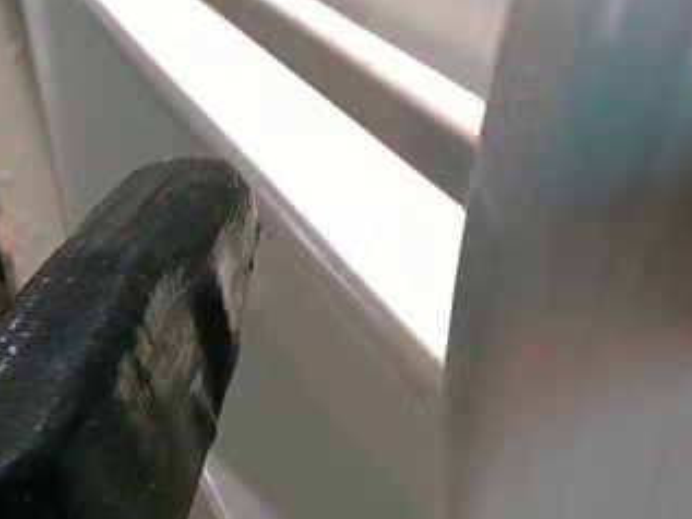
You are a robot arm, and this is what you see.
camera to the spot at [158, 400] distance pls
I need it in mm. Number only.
76
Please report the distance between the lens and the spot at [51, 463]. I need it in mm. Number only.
63
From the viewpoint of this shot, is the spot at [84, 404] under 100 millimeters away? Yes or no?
yes
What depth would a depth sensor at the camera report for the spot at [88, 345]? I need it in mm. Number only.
68
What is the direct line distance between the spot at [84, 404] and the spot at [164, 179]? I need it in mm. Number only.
34
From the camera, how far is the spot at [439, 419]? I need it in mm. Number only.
102
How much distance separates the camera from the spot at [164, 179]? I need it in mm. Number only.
93
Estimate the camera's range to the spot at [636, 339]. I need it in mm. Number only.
94
